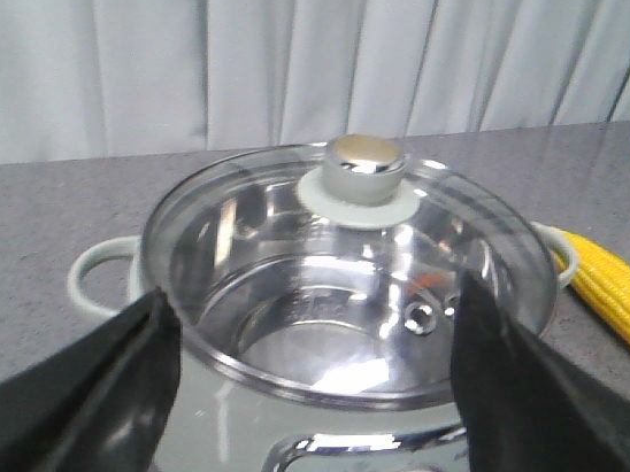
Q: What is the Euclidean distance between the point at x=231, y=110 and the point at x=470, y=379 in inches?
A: 24.5 in
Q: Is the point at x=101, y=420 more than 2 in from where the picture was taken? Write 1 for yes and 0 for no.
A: 1
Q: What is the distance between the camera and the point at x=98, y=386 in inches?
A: 3.2 in
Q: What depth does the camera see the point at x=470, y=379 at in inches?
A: 4.2 in
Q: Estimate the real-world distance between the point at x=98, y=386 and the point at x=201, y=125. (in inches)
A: 25.0 in
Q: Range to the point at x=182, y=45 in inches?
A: 24.6 in
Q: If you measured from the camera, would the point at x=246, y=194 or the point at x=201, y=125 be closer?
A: the point at x=246, y=194
